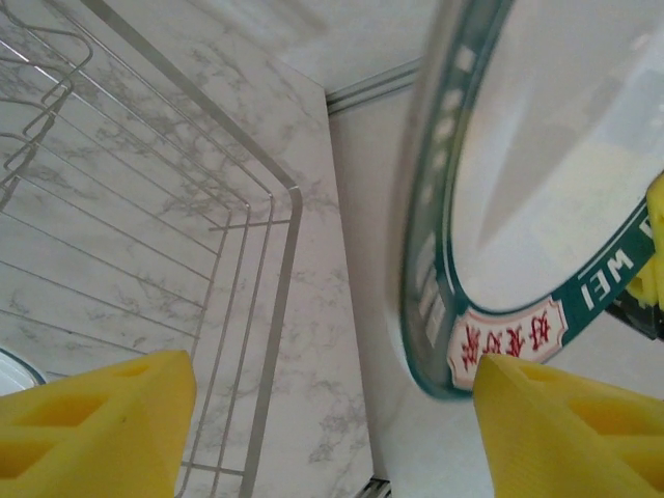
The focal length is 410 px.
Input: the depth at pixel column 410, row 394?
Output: About 28.1in
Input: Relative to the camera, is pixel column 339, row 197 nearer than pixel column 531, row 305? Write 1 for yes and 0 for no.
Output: 0
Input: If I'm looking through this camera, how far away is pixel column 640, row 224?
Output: About 6.3in
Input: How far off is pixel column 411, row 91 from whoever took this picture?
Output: About 28.7in
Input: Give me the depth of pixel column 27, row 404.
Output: About 2.6in
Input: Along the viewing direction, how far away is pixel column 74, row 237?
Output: About 13.1in
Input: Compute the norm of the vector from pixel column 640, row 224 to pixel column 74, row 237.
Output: About 14.9in
